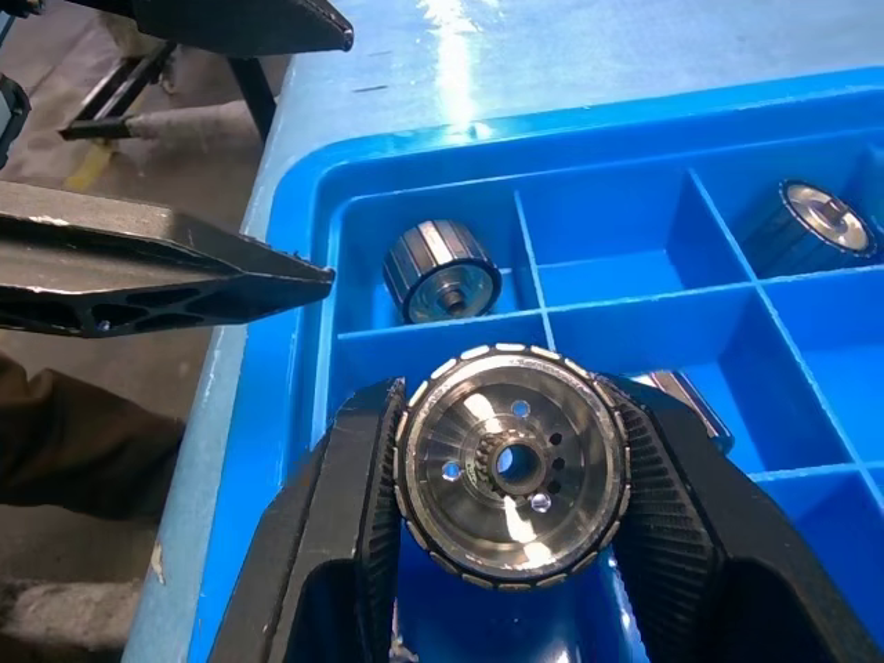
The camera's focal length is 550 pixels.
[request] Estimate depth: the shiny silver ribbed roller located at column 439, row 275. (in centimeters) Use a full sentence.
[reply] Along the camera's viewing axis, the shiny silver ribbed roller located at column 439, row 275 is 16.1 cm out.
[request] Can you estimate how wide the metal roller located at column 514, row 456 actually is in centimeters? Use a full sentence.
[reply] The true width of the metal roller located at column 514, row 456 is 3.3 cm.
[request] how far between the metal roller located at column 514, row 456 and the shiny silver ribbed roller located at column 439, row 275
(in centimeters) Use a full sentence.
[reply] The distance separating the metal roller located at column 514, row 456 and the shiny silver ribbed roller located at column 439, row 275 is roughly 8.8 cm.
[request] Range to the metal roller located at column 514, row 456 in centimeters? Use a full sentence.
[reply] The distance from the camera to the metal roller located at column 514, row 456 is 8.2 cm.
